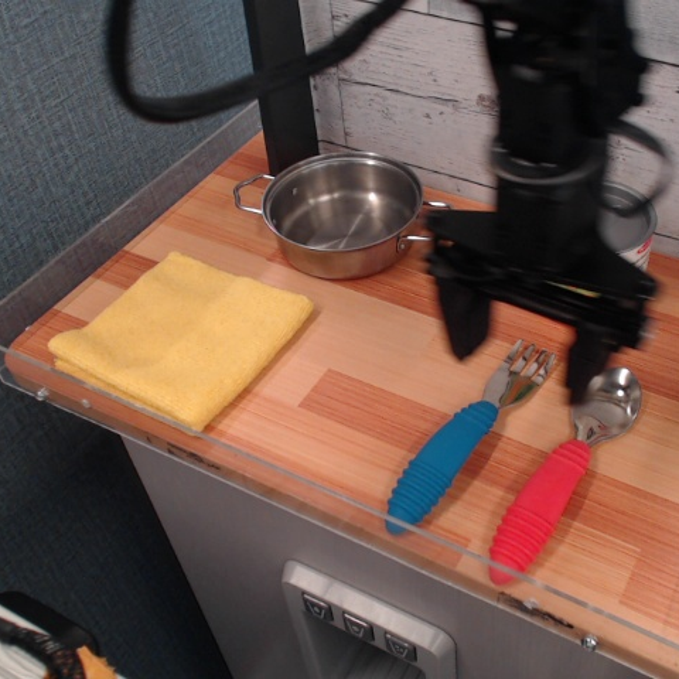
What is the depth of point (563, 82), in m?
0.281
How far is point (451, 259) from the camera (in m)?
0.364
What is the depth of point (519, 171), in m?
0.304
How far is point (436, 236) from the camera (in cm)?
36.6
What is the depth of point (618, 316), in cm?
33.8
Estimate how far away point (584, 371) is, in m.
0.353
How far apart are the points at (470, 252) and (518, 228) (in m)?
0.041
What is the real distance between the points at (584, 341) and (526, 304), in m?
0.032
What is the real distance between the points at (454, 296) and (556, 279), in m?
0.050
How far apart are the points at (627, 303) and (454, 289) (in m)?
0.072
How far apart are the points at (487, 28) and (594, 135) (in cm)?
5.1
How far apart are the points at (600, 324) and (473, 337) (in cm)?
7.5
